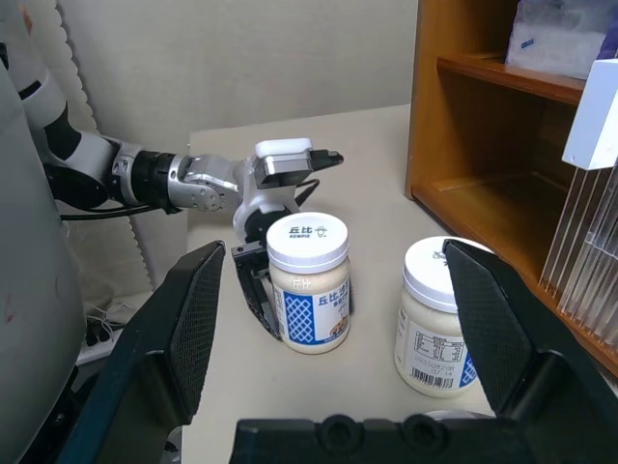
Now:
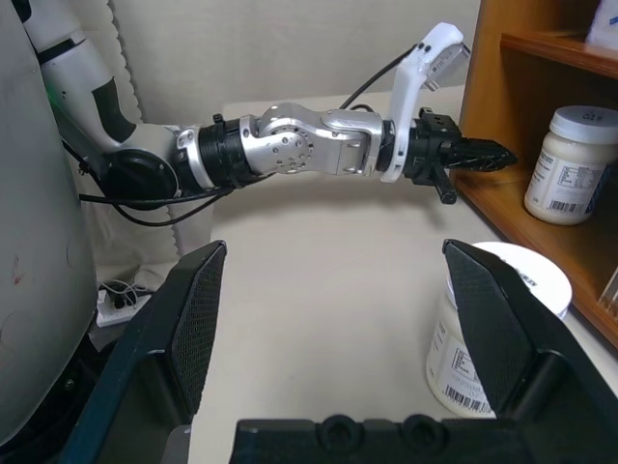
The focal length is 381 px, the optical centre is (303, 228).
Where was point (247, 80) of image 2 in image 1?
[211, 108]
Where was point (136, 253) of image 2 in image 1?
[108, 286]
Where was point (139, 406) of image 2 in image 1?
on the gripper
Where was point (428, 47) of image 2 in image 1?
moved
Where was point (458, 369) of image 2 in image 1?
[419, 350]
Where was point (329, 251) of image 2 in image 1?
hidden
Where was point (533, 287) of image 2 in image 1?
hidden
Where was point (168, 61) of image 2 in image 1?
[132, 94]
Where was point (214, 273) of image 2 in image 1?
on the gripper
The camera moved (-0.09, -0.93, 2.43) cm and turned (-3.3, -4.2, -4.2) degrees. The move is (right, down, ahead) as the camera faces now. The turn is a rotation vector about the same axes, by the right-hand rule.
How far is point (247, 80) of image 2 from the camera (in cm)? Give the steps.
In image 1: (211, 108)
Lens distortion: small
With the camera's turn undone = (211, 108) rotated by (3.3, 4.2, 4.2) degrees = (248, 80)
Shift in x = 248 − 247 = 1 px, too small to triangulate
Depth ≈ 94.2 cm
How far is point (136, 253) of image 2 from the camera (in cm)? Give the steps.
In image 1: (108, 286)
Lens distortion: small
With the camera's turn undone = (108, 286) rotated by (3.3, 4.2, 4.2) degrees = (140, 249)
Shift in x = 140 − 136 = 4 px, too small to triangulate
Depth ≈ 121.2 cm
